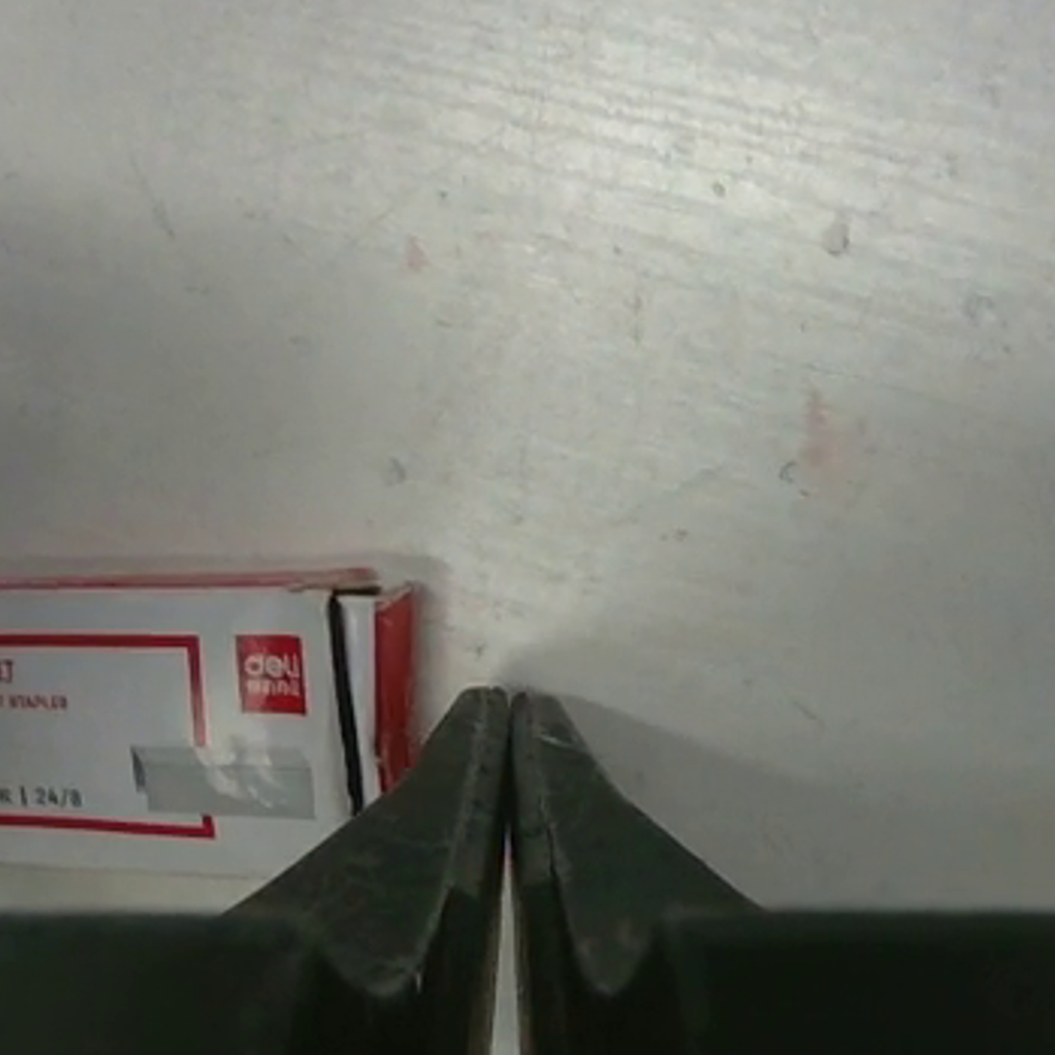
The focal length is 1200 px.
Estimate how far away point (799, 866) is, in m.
0.144
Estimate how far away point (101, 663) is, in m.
0.155
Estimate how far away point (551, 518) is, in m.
0.146
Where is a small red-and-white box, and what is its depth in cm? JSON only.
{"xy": [152, 723], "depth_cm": 15.5}
